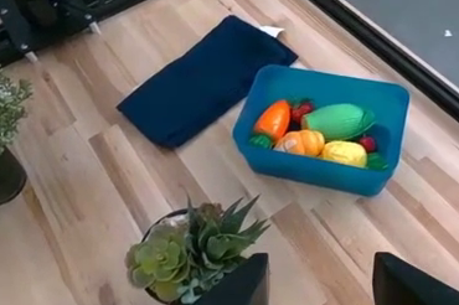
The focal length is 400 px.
If a vertical line is drawn on the image halfway between the yellow lemon and the orange carrot, is the orange carrot to its left or right? Answer: left
If the yellow lemon were in the middle of the frame, which direction, left or right, would the camera turn to put the orange carrot there instead? Answer: left
